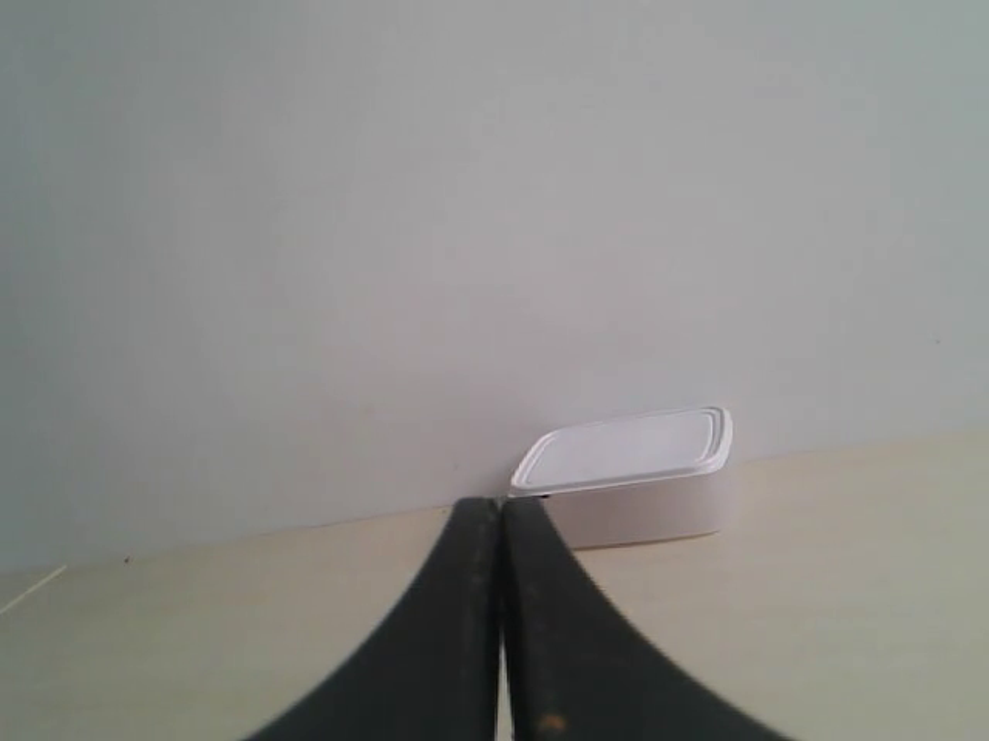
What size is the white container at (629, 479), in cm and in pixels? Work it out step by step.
Real size ≈ 18.4 cm
Edges: (510, 491), (722, 469)
Size in pixels = sqrt((722 - 510)^2 + (491 - 469)^2) = 213 px
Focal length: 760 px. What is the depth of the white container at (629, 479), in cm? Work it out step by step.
Depth = focal length * real size / size in pixels = 760 * 18.4 / 213 = 65.7 cm
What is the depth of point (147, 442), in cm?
93.6
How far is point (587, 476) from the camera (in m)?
0.66
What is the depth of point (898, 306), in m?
0.67
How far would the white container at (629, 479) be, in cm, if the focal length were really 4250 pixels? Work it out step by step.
Depth = focal length * real size / size in pixels = 4250 * 18.4 / 213 = 367.1 cm
